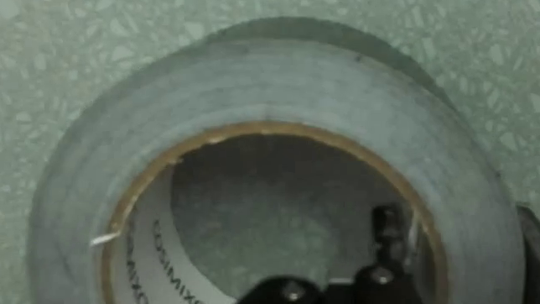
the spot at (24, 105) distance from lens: 195 mm.
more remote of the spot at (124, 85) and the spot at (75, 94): The spot at (75, 94).
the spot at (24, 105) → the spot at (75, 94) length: 16 mm.
